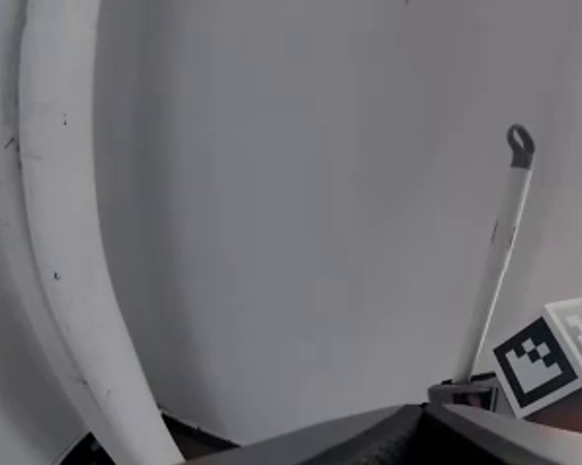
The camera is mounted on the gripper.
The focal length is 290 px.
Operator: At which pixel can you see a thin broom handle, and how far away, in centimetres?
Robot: (498, 266), 31 cm
